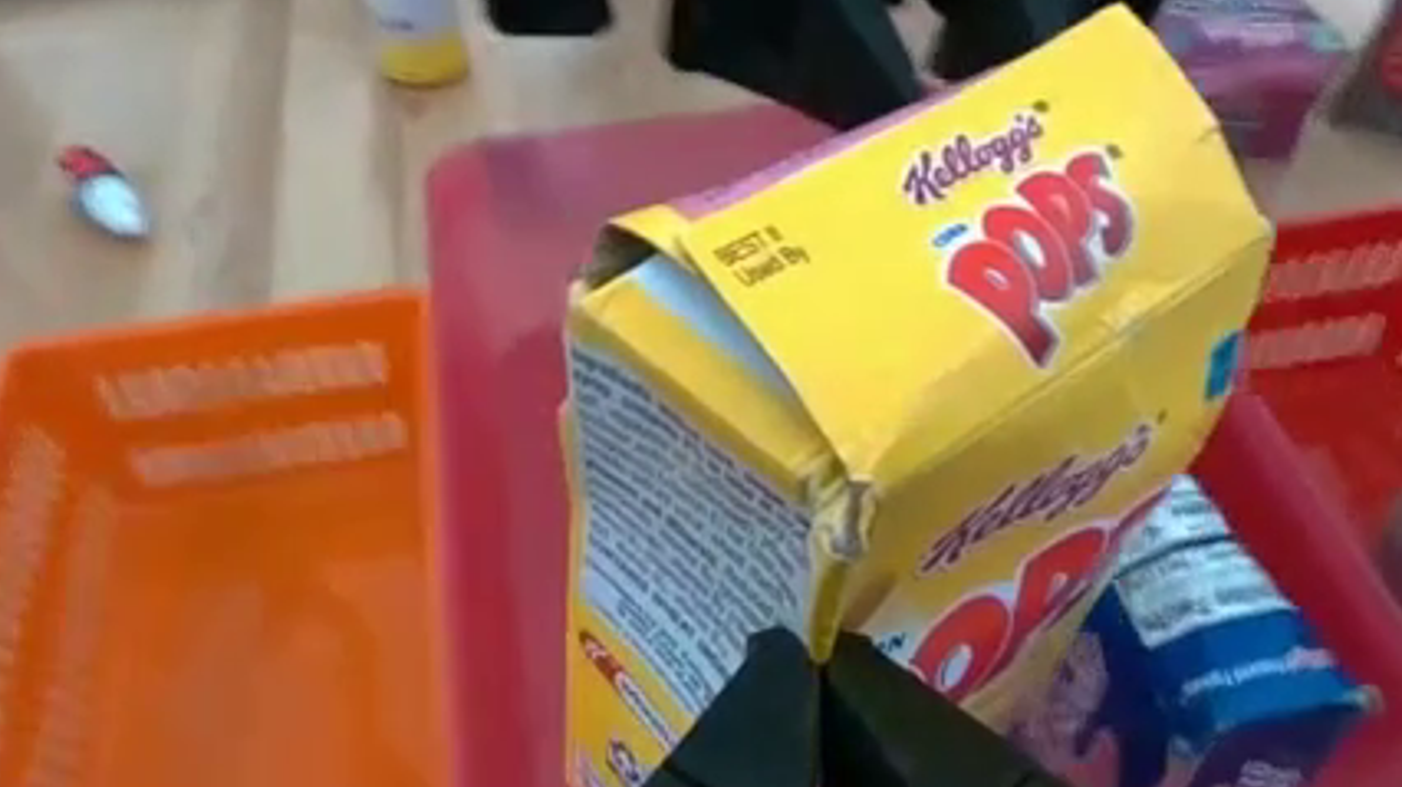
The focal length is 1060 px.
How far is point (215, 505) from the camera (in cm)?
31.0
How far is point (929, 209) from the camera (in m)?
0.106
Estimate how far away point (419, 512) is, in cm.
30.8
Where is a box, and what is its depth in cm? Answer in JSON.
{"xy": [906, 337], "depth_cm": 10.0}
